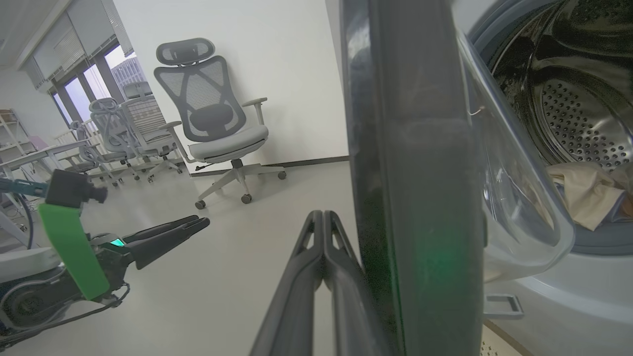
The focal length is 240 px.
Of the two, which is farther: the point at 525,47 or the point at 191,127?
the point at 191,127

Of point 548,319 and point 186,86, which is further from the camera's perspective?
point 186,86

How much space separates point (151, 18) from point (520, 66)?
222.7 centimetres

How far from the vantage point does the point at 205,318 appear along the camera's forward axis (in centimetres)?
68.1

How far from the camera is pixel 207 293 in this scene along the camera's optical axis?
2.519 feet

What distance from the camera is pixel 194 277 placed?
875mm

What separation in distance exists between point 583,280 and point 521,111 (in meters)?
0.388

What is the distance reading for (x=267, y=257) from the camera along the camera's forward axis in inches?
34.94

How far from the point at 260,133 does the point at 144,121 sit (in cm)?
219.8

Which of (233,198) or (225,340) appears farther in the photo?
(233,198)

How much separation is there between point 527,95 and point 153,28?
2.256 meters

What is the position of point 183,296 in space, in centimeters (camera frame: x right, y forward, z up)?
(-44.1, 79.0, -39.6)

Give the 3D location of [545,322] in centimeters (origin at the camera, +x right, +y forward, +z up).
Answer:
(33.6, 34.1, -21.5)

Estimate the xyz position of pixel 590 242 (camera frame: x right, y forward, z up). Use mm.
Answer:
(331, 279, -80)

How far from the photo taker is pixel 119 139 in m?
2.814

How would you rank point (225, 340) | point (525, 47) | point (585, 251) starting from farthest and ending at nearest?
point (225, 340) > point (525, 47) > point (585, 251)

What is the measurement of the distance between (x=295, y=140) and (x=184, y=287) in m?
1.215

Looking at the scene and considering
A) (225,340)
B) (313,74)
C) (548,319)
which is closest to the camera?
(548,319)

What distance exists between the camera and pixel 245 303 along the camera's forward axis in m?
0.703

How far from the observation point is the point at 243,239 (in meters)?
1.049

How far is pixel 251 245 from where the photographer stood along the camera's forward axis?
990 millimetres

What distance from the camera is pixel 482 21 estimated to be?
12.19 inches

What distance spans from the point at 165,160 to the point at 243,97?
6.497ft
